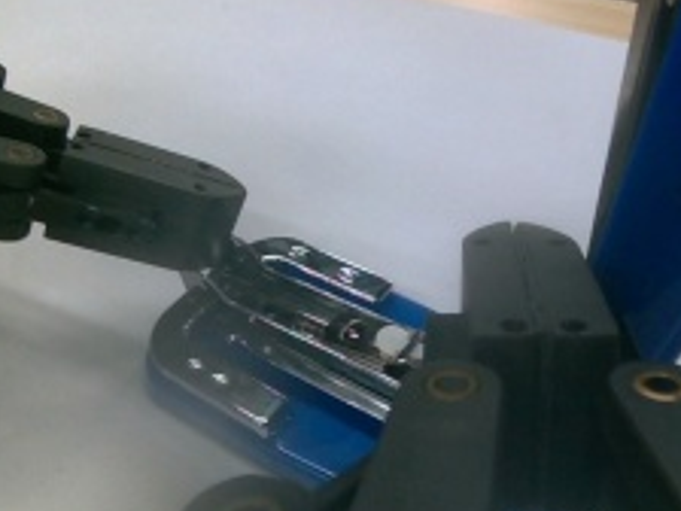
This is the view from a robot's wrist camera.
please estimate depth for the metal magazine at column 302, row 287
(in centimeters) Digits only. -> 17.1
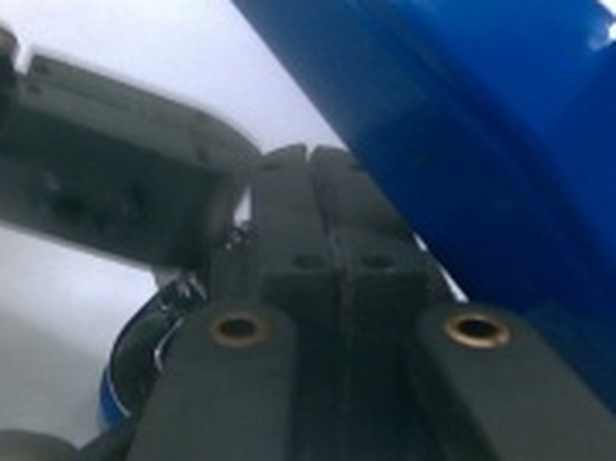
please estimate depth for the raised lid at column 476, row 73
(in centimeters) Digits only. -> 8.0
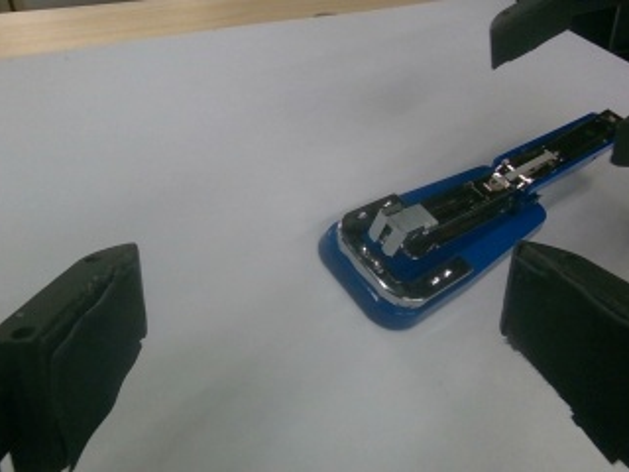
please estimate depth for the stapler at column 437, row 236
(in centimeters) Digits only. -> 18.9
